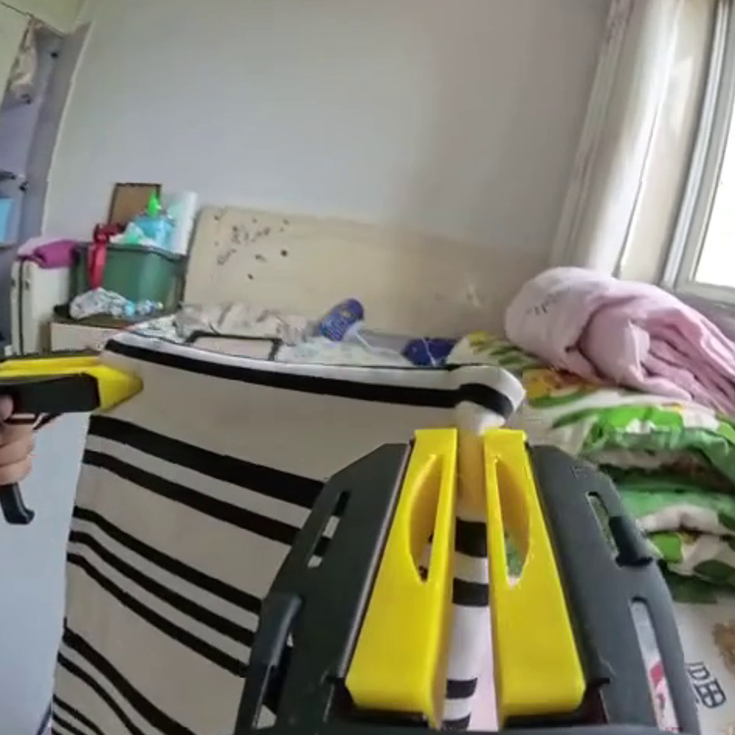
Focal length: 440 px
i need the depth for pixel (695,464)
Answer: ~22.5 inches
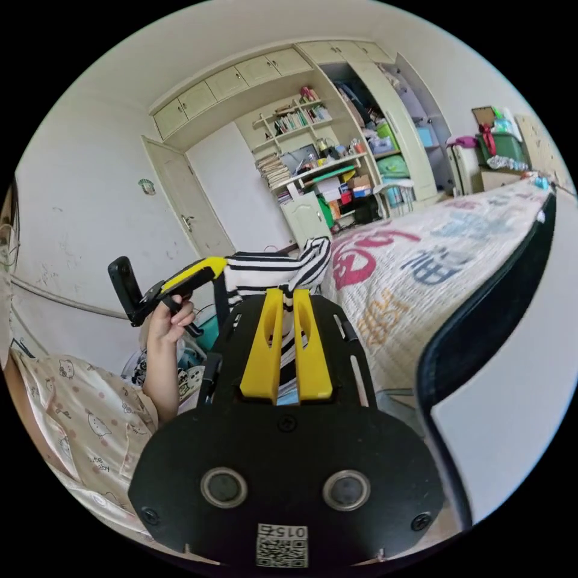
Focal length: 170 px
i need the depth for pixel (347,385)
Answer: ~2.4 inches
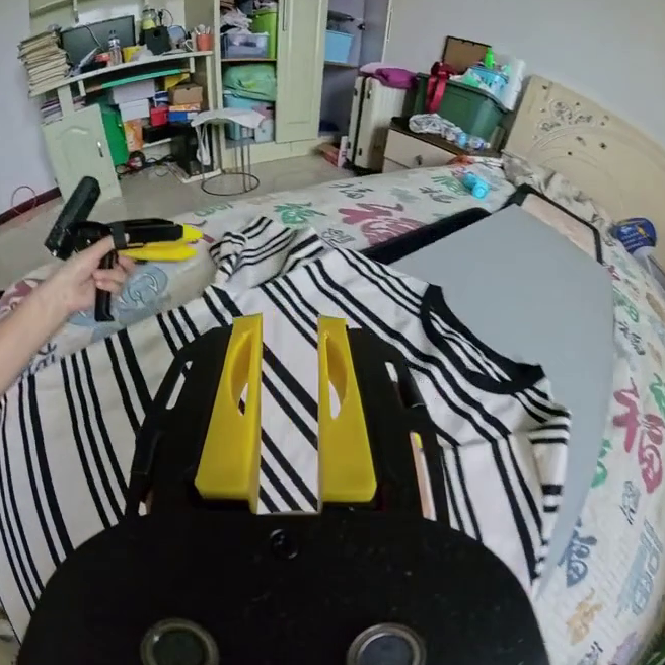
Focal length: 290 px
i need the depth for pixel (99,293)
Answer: ~10.2 inches
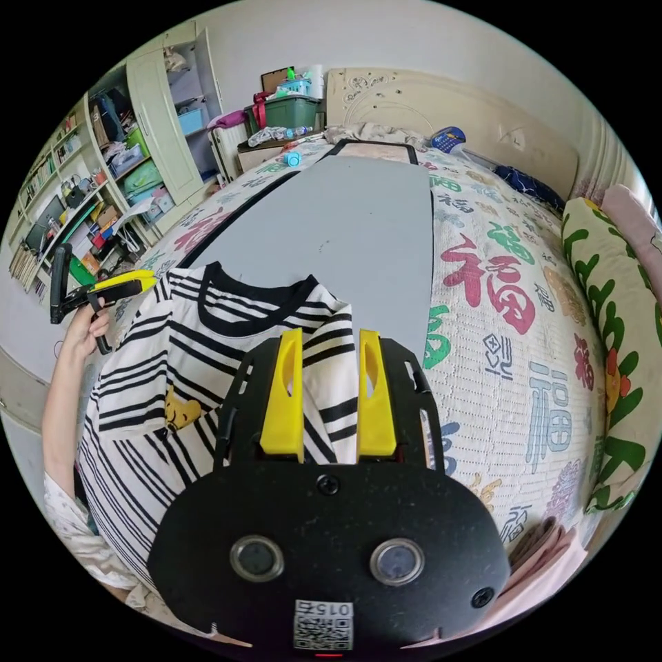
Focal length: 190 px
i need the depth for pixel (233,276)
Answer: ~11.1 inches
